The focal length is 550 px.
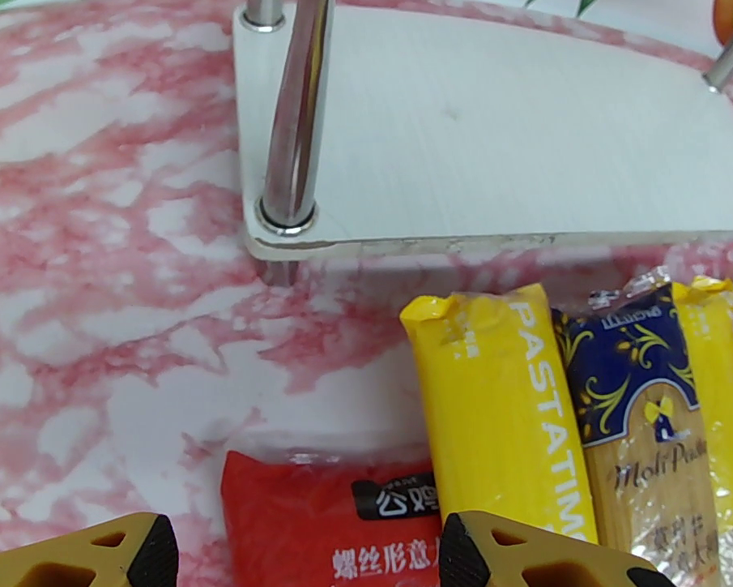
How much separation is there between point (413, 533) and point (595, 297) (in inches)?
5.93

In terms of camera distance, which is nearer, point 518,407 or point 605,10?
point 518,407

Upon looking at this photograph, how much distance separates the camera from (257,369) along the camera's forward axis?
11.52 inches

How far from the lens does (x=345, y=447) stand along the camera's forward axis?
285 mm

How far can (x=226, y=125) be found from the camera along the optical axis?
1.189 ft

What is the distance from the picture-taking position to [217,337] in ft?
0.969

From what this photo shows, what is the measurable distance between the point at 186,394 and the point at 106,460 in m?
0.058

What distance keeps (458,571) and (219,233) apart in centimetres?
27.5

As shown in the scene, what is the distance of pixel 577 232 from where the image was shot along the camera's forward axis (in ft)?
0.991

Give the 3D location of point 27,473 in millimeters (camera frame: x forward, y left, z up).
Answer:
(235, 175, -99)

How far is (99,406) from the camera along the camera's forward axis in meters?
0.262

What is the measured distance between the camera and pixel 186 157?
0.344 metres

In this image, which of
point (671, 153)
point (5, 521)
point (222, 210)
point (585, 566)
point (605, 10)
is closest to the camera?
point (585, 566)

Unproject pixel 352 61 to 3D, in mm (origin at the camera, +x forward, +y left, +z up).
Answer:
(325, 6, 146)

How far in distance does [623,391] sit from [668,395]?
0.028 meters

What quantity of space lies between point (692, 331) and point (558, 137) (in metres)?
0.152

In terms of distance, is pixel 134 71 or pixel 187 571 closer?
pixel 187 571

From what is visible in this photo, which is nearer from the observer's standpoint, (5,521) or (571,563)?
(571,563)

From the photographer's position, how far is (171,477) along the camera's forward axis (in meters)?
0.256

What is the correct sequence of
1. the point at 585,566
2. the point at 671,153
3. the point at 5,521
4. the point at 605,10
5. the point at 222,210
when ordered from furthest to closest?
the point at 605,10 → the point at 671,153 → the point at 222,210 → the point at 5,521 → the point at 585,566

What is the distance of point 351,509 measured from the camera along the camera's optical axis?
9.02 inches

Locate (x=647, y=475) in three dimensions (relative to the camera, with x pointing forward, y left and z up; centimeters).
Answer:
(22.5, -13.8, -8.8)

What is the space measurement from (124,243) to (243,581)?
0.207 metres
